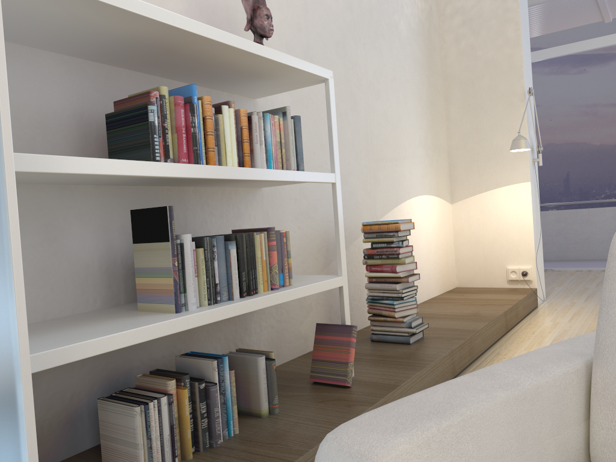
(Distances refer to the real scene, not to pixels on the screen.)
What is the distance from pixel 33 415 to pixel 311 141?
7.57 ft

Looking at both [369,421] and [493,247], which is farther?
[493,247]

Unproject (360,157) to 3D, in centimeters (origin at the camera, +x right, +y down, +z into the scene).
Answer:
(35, -49, 356)

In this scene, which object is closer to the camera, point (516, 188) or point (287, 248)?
point (287, 248)

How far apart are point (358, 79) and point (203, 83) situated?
1.55 m

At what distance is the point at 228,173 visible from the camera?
71.0 inches

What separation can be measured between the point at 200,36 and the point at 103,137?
52 cm

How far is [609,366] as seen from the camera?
1002mm

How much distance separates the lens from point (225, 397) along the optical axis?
72.7 inches

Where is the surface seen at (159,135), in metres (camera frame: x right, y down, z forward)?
(-0.46, -0.30, 1.64)

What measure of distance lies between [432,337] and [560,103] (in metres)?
10.0

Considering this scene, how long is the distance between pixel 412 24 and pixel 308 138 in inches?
78.7

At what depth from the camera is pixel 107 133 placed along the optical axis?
171 centimetres

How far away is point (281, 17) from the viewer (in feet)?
9.46

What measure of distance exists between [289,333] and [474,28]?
3.47m

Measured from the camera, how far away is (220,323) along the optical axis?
2.39 metres

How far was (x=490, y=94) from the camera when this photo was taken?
15.6 ft

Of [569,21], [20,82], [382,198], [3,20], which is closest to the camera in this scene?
[3,20]

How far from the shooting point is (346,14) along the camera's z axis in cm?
349

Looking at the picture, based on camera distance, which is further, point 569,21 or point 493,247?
point 569,21

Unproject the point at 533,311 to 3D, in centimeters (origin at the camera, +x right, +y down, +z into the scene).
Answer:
(189, 67, 446)

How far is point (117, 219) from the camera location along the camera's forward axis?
6.46 feet

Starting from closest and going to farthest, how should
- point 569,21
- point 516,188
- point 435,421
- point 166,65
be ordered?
1. point 435,421
2. point 166,65
3. point 516,188
4. point 569,21
